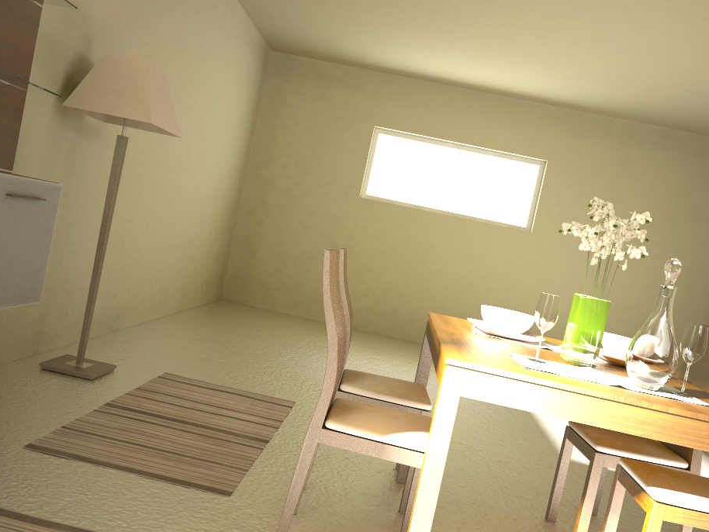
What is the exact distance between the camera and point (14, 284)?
2.97m

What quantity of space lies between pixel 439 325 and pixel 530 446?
6.31 feet

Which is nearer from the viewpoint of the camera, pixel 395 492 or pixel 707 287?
pixel 395 492

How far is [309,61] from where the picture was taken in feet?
26.4

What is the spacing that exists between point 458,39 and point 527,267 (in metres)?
2.89

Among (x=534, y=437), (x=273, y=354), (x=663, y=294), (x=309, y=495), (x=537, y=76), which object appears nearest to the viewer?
(x=663, y=294)

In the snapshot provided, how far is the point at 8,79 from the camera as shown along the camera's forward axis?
292 centimetres

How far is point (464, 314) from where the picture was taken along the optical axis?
315 inches

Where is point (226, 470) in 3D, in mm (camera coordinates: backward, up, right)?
(-2891, -861, -538)

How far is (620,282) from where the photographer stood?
7858 mm

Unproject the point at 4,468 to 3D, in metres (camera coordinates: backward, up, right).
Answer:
(-2.48, -0.73, -1.27)

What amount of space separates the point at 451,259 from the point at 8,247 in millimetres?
5737

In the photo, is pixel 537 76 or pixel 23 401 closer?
pixel 23 401

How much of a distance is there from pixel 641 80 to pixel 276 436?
4801 mm

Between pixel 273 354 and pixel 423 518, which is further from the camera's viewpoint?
pixel 273 354

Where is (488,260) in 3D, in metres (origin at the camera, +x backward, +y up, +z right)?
(-7.96, 0.06, 1.55)

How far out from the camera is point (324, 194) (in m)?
8.07

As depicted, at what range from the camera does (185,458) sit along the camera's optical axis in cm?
293

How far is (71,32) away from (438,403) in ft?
9.75

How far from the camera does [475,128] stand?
26.0 ft

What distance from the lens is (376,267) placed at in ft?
26.4

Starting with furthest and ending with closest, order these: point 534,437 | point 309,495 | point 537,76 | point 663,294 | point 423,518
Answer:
point 537,76 → point 534,437 → point 309,495 → point 663,294 → point 423,518

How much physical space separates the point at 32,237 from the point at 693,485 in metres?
2.81
